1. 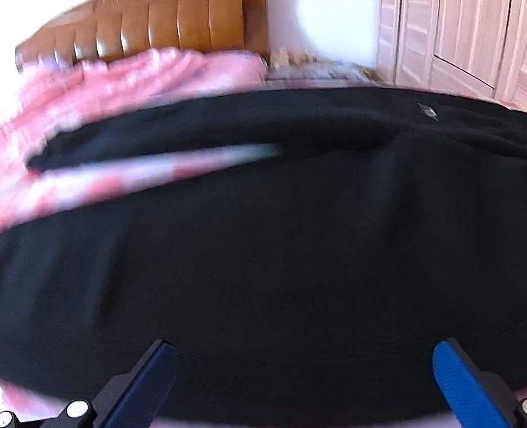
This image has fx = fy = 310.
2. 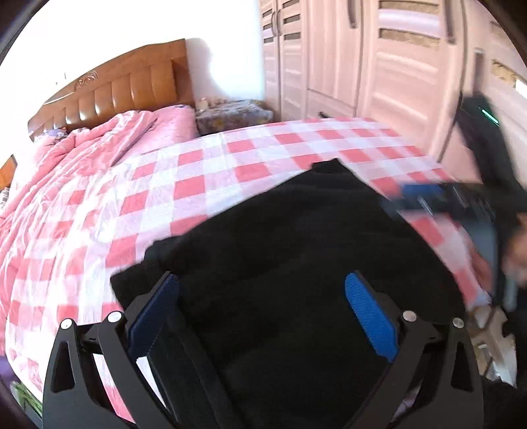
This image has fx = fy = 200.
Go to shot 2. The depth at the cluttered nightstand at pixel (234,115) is 1.29 m.
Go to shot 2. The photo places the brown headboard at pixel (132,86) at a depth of 1.04 m.
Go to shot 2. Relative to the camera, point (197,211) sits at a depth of 0.29 m.
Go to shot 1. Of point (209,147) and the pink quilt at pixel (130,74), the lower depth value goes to point (209,147).
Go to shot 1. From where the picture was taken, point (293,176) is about 0.31 m away.
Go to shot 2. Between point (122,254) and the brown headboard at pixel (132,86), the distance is 1.50 m.
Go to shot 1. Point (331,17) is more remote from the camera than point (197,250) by 1.24 m.
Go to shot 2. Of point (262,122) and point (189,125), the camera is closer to point (189,125).
